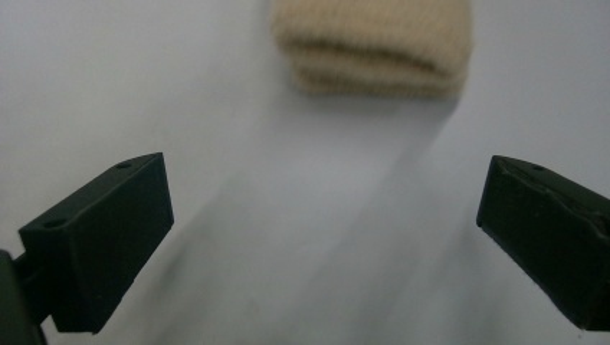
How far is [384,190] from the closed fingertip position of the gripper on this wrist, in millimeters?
32

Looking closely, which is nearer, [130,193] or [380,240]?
[130,193]

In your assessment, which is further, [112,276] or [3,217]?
[3,217]

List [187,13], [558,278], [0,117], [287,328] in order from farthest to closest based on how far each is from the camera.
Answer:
[187,13], [0,117], [287,328], [558,278]

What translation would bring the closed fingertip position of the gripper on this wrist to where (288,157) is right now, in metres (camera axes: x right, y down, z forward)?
(-0.011, -0.002, 0.018)

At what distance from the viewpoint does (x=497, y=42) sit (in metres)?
0.16

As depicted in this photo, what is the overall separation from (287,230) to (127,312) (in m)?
0.06

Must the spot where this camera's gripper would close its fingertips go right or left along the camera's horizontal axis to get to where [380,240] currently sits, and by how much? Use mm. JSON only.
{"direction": "right", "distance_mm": 23}

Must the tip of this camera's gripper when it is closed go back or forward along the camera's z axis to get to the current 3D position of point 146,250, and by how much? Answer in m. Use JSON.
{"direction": "back", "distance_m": 0.033}

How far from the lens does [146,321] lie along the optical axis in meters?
0.10

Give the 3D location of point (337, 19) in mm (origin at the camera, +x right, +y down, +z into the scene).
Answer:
(11, -51, 103)

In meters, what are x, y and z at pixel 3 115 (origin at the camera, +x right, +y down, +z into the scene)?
(-0.123, -0.023, 0.127)

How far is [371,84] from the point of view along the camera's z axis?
12.5 cm

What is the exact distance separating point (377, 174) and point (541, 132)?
0.08m

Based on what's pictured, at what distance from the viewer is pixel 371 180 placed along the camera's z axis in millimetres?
124

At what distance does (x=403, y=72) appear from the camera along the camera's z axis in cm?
11.7

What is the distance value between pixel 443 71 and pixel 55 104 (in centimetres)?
15.7

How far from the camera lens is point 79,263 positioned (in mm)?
56

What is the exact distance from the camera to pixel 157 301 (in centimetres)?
10.2

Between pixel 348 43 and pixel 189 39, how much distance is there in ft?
0.27

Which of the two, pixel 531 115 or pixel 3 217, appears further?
pixel 531 115

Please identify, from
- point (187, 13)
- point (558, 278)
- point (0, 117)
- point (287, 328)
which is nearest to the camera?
point (558, 278)

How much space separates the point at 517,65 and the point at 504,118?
0.116 feet

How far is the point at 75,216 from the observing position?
0.181 feet

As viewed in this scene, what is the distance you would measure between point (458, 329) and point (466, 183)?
0.06 m

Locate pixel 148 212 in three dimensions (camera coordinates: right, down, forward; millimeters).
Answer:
(-38, 10, 76)

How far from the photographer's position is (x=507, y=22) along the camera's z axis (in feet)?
0.54
